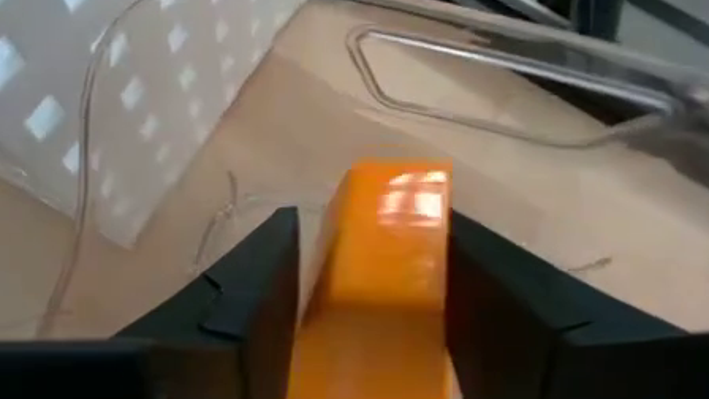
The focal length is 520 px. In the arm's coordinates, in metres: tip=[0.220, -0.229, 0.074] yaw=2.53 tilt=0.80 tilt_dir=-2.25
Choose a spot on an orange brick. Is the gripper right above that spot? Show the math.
Orange brick: pixel (385, 238)
Going straight down, the gripper lands at: (372, 237)
Offset right in the image ≈ -0.001 m
Offset up in the image ≈ -0.006 m
Image right, in the arm's axes = (cos(yaw), sin(yaw)) = (cos(2.53), sin(2.53)) = (-0.819, 0.574)
Image up, in the arm's axes = (-sin(yaw), cos(yaw)) = (-0.574, -0.819)
Move = offset right * image right + offset up * image up = -0.001 * (-0.819, 0.574) + (-0.006) * (-0.574, -0.819) = (0.004, 0.004) m
New position = tip + move = (0.220, -0.229) + (0.004, 0.004) = (0.224, -0.225) m
Distance to move = sqrt(0.004^2 + 0.004^2) = 0.006 m
Lined up (within 0.02 m)? 0.006 < 0.02, so yes
